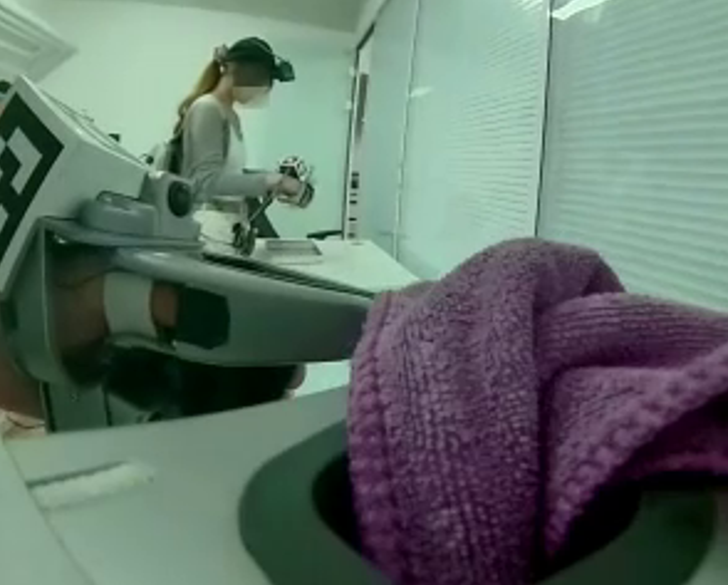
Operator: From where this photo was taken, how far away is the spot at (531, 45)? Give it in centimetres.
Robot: 73.1 centimetres
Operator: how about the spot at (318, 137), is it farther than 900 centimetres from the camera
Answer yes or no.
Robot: No
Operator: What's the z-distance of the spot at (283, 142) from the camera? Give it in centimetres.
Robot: 355.7 centimetres
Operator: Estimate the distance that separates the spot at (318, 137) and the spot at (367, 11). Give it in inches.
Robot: 51.7 inches
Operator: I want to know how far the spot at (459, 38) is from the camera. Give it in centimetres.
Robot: 114.1 centimetres
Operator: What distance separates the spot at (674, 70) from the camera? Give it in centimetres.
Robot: 38.3 centimetres
